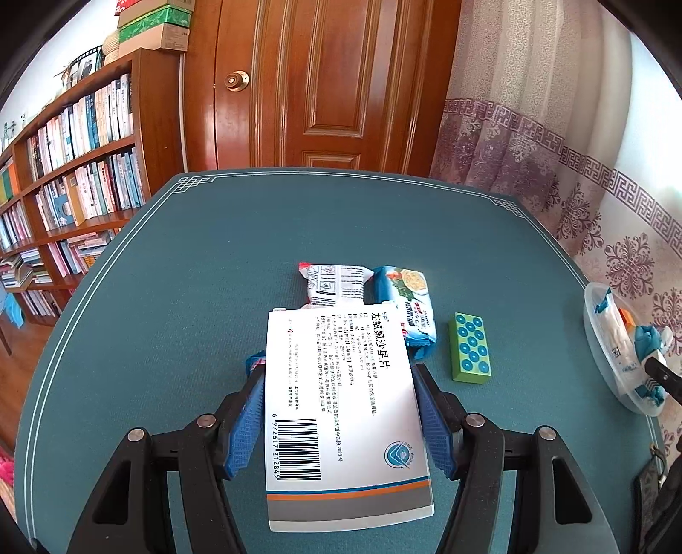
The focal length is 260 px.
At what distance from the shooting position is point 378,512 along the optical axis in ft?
0.234

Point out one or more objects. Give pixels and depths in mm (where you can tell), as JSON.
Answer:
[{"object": "bench", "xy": [192, 277], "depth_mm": 234}, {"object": "green block", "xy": [470, 347], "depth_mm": 191}, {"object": "white box", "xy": [341, 409], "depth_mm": 97}, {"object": "clear bowl", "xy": [597, 341]}, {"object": "white-and-grey packet", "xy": [335, 284], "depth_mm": 208}, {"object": "wooden door", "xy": [333, 81], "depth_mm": 584}]

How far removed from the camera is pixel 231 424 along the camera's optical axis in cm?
7.4

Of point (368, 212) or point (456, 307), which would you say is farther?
point (368, 212)

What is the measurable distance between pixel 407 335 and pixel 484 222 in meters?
0.321

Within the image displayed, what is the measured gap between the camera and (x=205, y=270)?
242 mm

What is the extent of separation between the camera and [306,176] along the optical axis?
420 millimetres

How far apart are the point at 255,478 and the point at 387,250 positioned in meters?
0.255

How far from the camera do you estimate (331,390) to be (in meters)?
0.101

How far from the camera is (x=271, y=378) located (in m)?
0.105

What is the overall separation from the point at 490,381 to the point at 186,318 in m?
0.264

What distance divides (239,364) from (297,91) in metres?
0.792

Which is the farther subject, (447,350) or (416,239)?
(416,239)

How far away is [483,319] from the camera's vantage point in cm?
23.3

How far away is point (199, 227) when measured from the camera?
29.4cm

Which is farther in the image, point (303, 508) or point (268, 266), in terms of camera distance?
point (268, 266)

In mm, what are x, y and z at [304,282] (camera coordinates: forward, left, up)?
(243, 37, 16)

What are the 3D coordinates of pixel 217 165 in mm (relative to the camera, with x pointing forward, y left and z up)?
(733, 425, 452)
